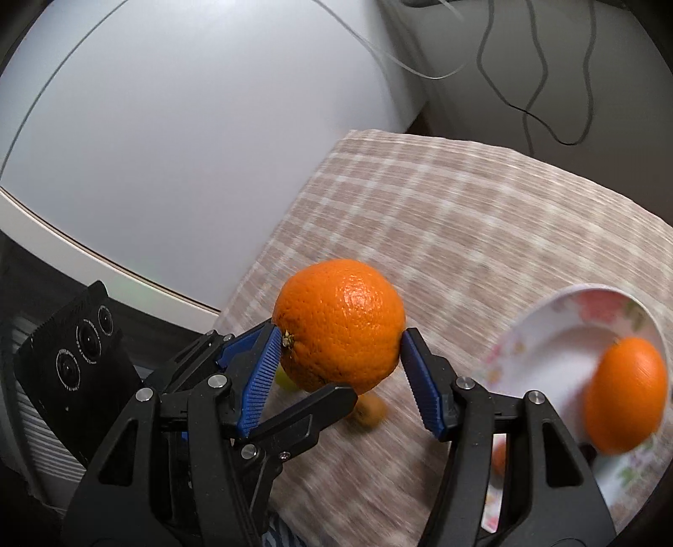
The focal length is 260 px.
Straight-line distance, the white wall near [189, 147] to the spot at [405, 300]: 0.292 metres.
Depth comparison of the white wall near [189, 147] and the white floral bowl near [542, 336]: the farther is the white wall.
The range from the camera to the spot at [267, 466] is 0.071 metres.
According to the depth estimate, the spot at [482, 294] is 0.181 metres from the camera.
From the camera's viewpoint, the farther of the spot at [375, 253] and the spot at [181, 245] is the spot at [181, 245].
